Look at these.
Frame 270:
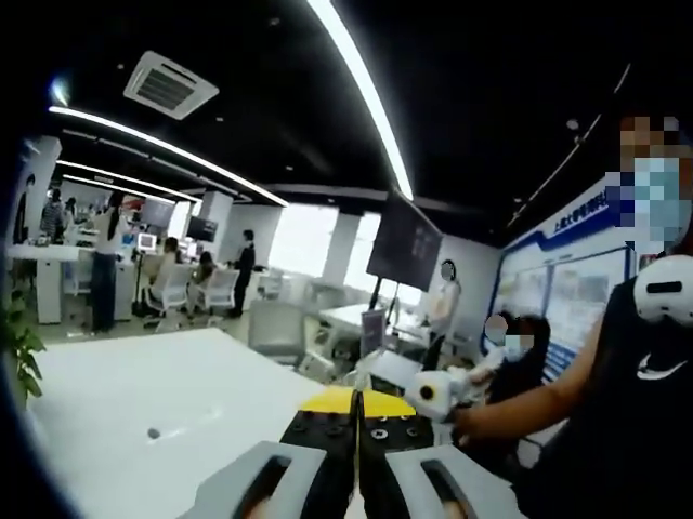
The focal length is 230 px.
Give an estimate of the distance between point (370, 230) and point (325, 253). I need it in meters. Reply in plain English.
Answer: Best guess: 1.08 m.
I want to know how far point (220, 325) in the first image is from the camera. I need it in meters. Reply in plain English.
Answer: Point (220, 325) in the first image sits about 2.57 m away.
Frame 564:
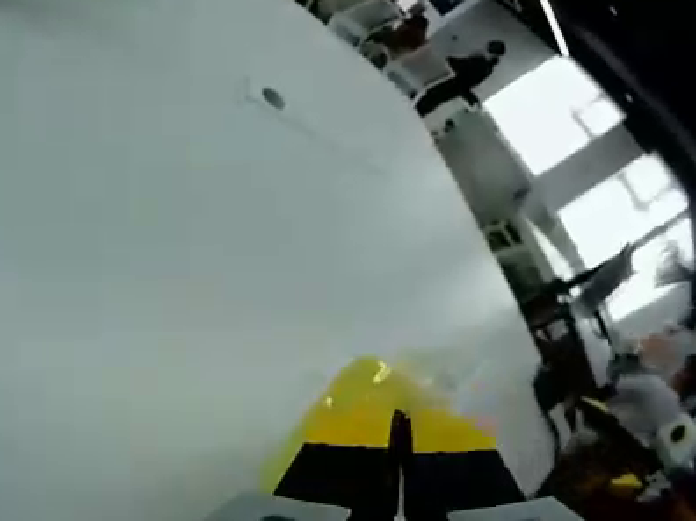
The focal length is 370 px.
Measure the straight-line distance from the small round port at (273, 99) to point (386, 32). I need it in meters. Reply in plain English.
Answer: Around 2.93 m, point to point.
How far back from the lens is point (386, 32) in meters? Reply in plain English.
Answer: Point (386, 32) sits about 2.77 m away.
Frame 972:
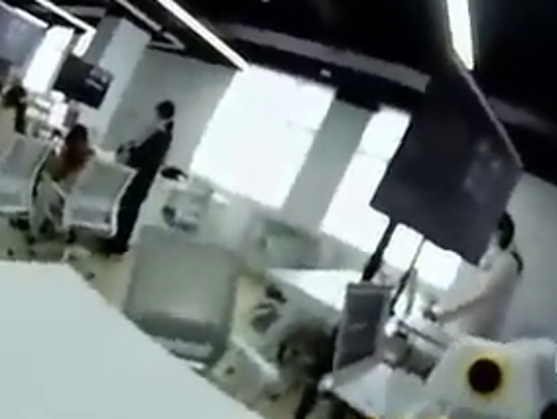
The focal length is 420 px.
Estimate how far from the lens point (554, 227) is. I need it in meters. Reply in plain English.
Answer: The depth is 3.43 m.
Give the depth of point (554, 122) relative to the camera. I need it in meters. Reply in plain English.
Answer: It's roughly 2.88 m from the lens.
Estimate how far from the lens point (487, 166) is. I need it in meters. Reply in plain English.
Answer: About 0.95 m from the camera.
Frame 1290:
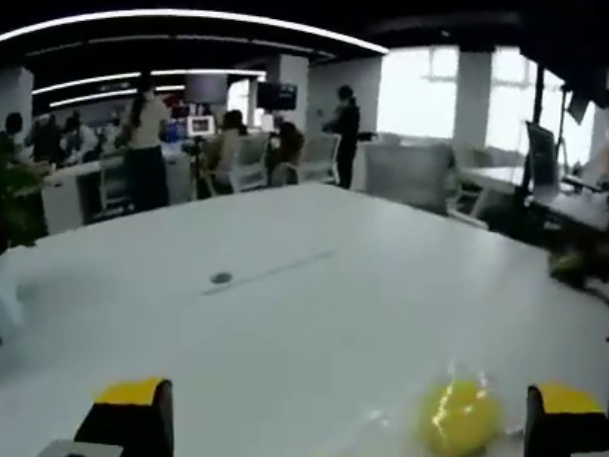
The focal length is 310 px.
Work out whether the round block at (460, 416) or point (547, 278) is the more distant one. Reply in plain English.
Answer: Point (547, 278).
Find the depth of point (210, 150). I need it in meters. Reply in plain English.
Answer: Roughly 2.73 m.
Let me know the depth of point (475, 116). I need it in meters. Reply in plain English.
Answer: About 3.83 m.
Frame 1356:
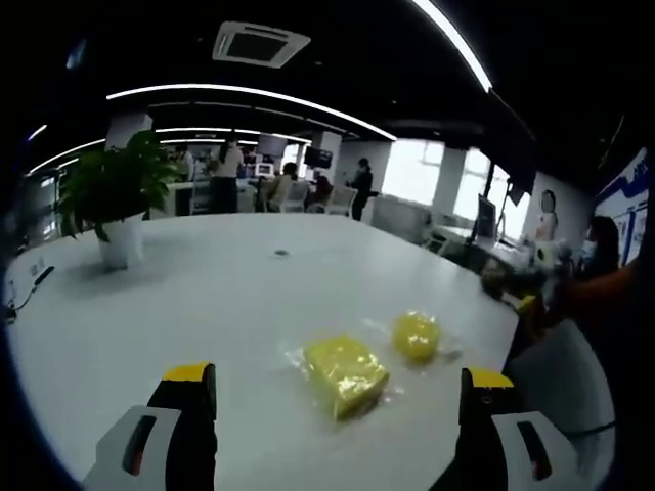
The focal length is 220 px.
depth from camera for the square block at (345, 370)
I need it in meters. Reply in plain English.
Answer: The camera is 0.22 m from the square block at (345, 370).
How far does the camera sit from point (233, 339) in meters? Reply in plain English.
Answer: About 0.27 m from the camera.
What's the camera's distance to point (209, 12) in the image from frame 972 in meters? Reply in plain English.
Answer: Around 4.50 m.
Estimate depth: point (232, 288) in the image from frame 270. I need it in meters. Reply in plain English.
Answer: I'd estimate 2.66 m.
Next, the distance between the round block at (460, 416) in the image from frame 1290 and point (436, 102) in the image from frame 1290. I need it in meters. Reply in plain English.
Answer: I'd say 4.96 m.
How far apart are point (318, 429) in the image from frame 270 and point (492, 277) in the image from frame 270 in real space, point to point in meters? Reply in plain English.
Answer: Just about 4.39 m.
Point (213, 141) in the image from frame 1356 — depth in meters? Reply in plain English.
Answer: I'd estimate 4.54 m.
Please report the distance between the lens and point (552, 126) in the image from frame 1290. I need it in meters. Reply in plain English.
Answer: It's roughly 2.96 m from the lens.
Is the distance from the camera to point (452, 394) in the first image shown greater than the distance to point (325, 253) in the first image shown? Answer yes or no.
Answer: No
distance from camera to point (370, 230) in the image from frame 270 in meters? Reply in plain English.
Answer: It's about 4.69 m away.
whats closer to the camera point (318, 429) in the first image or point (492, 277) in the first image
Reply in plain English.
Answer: Pretty sure it's point (318, 429) in the first image.
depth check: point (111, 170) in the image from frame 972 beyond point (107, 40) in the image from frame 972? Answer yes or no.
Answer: No
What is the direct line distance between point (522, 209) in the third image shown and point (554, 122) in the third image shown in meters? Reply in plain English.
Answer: I get 1.06 m.
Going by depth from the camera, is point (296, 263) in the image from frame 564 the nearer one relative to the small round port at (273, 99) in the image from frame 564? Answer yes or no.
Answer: Yes
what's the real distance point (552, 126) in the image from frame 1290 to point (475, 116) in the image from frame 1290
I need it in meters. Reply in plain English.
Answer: Roughly 1.18 m.
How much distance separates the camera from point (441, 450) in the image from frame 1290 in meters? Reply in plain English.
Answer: Point (441, 450) in the image from frame 1290 sits about 0.21 m away.
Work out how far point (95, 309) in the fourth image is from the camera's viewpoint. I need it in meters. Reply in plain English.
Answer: Maybe 0.41 m.
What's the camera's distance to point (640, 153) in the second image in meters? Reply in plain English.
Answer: That's 3.37 m.
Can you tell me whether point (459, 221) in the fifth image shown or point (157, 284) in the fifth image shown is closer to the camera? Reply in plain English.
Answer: Point (157, 284) in the fifth image shown is the nearer one.
